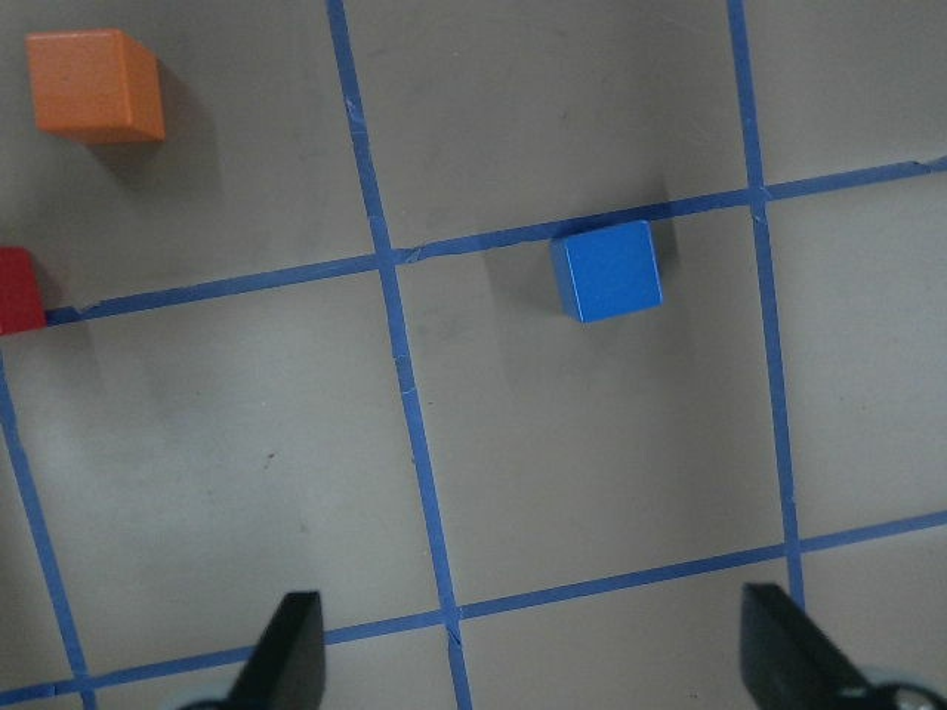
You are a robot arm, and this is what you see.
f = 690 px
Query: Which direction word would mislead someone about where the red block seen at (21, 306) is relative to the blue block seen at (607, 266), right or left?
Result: right
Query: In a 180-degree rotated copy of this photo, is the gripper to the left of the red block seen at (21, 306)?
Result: yes
